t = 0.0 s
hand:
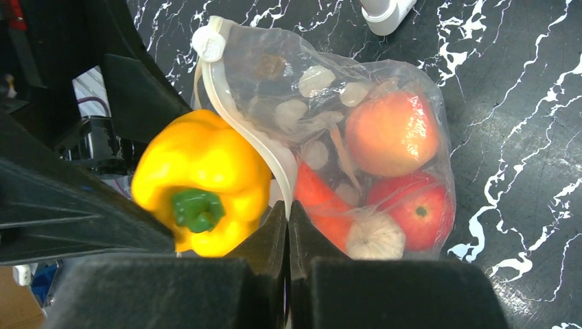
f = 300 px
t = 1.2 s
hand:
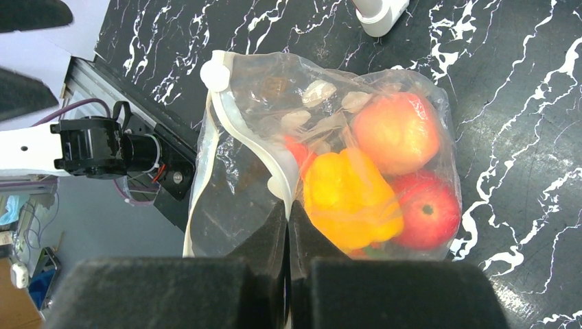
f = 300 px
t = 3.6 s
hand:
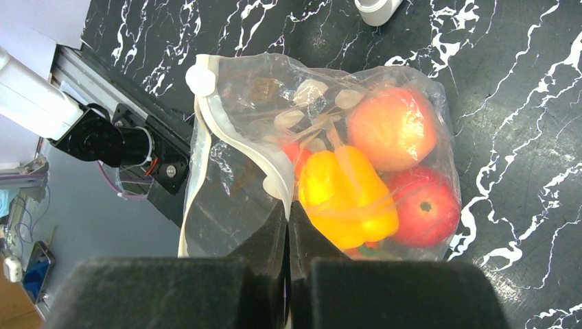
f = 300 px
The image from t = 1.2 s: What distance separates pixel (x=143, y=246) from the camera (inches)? about 21.2 inches
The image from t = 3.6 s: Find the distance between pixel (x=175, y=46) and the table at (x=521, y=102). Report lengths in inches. about 18.2 inches
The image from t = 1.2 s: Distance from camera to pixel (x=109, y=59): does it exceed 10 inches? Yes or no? yes
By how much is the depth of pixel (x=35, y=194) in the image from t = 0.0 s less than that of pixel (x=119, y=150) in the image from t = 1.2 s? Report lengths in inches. 11.6 inches
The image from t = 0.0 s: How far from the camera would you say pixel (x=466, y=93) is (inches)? about 11.8 inches
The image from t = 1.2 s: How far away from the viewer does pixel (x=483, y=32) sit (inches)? about 11.7 inches
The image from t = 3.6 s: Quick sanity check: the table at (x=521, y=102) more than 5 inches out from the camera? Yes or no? yes
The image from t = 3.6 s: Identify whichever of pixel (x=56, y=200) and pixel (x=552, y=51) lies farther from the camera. pixel (x=56, y=200)
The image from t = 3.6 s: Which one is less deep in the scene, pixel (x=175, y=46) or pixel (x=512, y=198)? pixel (x=512, y=198)
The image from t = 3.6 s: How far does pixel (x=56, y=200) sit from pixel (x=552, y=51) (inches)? about 34.0 inches
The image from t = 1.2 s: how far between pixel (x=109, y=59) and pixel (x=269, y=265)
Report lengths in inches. about 26.2 inches
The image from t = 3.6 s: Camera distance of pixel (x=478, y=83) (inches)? about 11.5 inches
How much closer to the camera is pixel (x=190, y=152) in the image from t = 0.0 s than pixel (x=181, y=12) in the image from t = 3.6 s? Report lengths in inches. 12.9 inches
